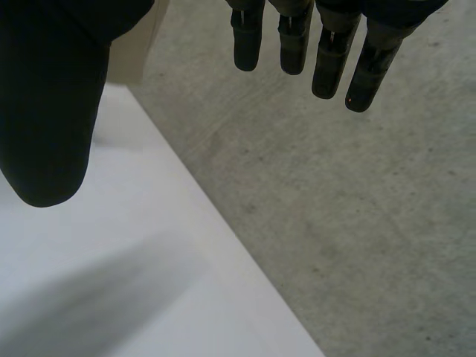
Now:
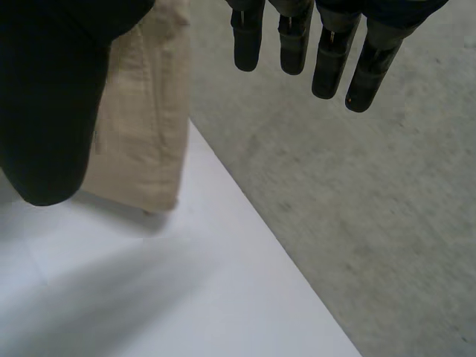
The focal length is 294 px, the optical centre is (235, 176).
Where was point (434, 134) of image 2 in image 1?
[398, 131]
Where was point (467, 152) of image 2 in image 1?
[429, 149]
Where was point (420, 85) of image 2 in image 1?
[384, 81]
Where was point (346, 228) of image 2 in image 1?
[312, 229]
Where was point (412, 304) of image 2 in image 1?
[378, 306]
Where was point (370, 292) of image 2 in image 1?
[336, 295]
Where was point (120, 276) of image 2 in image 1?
[45, 295]
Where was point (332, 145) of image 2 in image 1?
[297, 143]
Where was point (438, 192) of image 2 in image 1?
[402, 190]
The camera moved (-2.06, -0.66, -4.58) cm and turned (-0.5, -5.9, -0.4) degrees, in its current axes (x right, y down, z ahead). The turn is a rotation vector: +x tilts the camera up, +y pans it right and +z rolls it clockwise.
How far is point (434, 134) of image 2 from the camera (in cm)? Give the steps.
Match in image 1: (398, 131)
Lens distortion: small
Without the rotation = (398, 131) rotated by (0.5, 5.9, 0.4) degrees = (441, 127)
Disparity in x = 441 - 434 = 7 px, too small to triangulate
Depth ≈ 59.3 cm
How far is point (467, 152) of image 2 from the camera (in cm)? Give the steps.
Match in image 1: (429, 149)
Lens distortion: small
Without the rotation = (429, 149) rotated by (0.5, 5.9, 0.4) degrees = (476, 146)
Disparity in x = 476 - 467 = 9 px, too small to triangulate
Depth ≈ 57.1 cm
